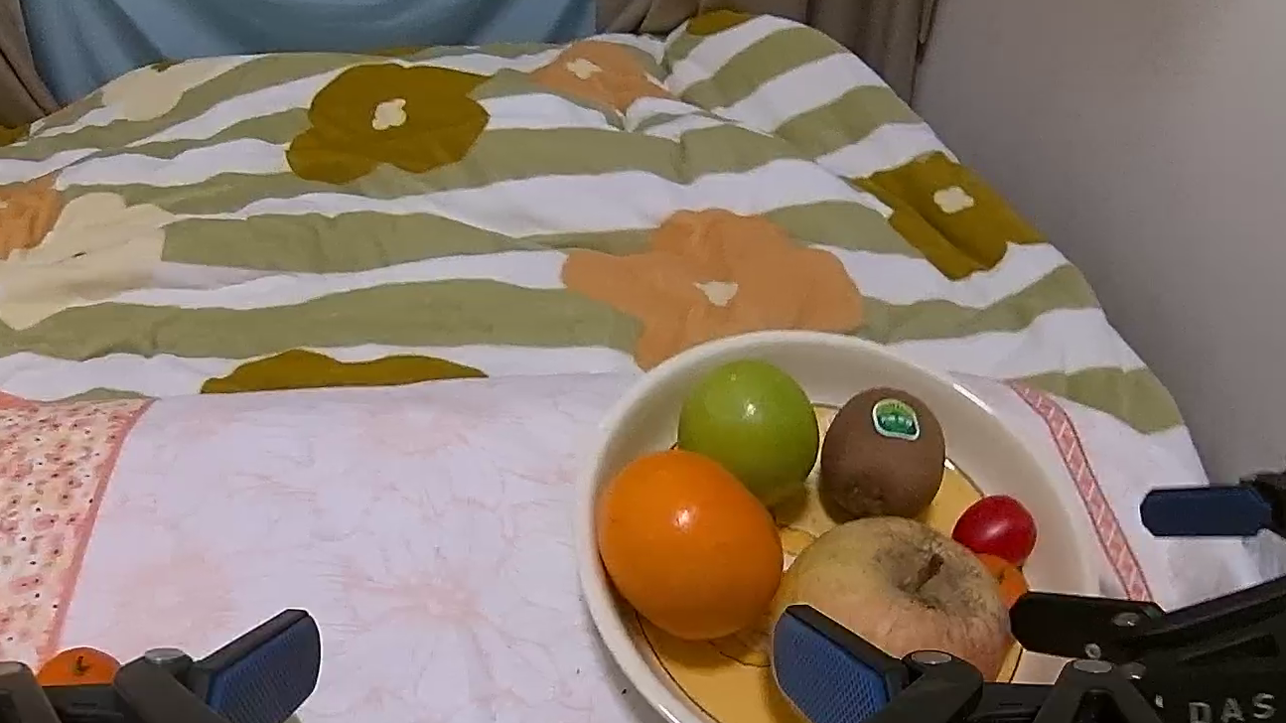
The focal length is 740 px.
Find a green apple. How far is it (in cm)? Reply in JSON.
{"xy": [746, 430], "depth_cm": 24.8}
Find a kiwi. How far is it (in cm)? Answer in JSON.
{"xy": [881, 455], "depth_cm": 24.9}
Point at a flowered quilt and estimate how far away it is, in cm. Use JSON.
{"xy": [359, 235], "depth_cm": 71.3}
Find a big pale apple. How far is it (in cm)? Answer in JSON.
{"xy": [906, 582], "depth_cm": 18.4}
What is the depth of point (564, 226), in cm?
72.4
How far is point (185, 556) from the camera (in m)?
0.269
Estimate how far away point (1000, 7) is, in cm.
87.9
